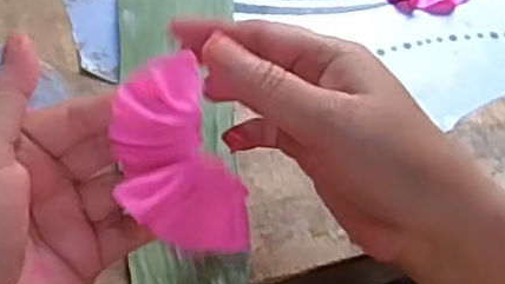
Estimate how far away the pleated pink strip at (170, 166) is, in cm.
27.3
